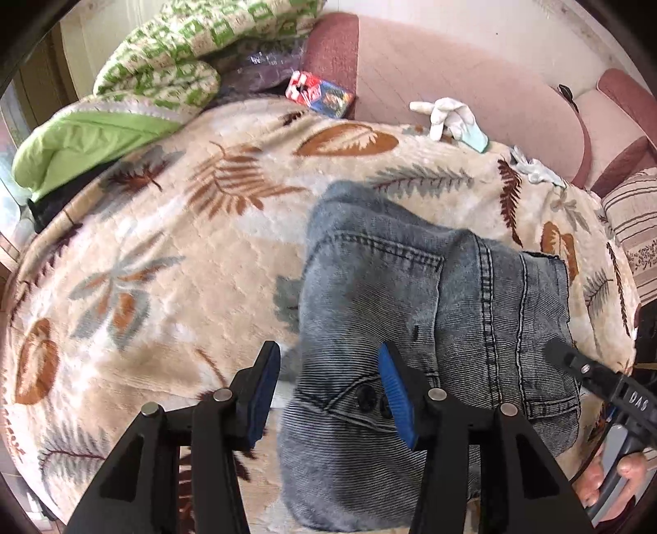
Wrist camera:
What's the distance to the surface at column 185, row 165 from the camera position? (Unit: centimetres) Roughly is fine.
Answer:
Roughly 29 centimeters.
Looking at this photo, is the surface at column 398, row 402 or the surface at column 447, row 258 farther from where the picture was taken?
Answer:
The surface at column 447, row 258 is further.
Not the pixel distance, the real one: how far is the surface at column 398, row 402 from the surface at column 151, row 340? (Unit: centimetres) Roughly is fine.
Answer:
About 20 centimeters, straight-line.
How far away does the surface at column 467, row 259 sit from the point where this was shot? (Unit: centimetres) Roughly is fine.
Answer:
About 17 centimeters from the camera.
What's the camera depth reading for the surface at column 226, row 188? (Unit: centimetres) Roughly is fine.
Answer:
Somewhere near 26 centimeters.
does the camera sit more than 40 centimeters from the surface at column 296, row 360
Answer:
No
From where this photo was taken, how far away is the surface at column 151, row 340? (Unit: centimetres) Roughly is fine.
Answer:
17 centimeters, roughly.
